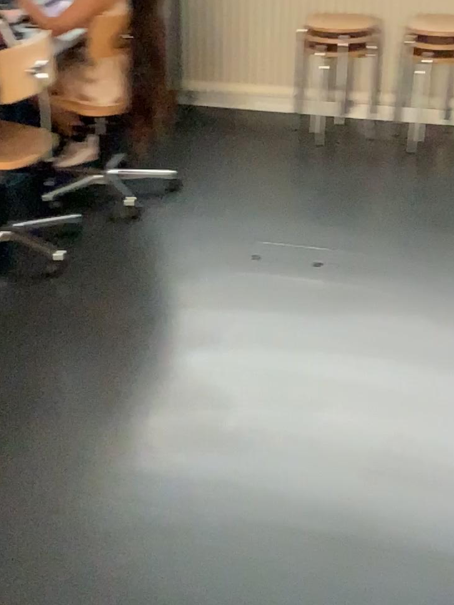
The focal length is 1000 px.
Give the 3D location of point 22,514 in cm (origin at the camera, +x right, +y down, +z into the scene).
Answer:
(-49, 50, 241)

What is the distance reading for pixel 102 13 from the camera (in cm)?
367

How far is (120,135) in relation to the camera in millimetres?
3983

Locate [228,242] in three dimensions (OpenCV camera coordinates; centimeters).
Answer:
(0, -23, 381)

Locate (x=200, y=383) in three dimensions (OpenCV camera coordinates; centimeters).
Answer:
(-8, 23, 294)

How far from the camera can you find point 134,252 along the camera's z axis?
374cm

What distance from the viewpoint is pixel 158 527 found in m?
2.38

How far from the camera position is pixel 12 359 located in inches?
120

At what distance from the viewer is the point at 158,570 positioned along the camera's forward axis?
2255 mm

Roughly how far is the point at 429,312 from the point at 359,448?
805 millimetres

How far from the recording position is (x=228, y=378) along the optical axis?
2960mm

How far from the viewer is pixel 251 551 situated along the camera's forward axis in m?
2.31

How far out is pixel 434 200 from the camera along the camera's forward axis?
418 cm
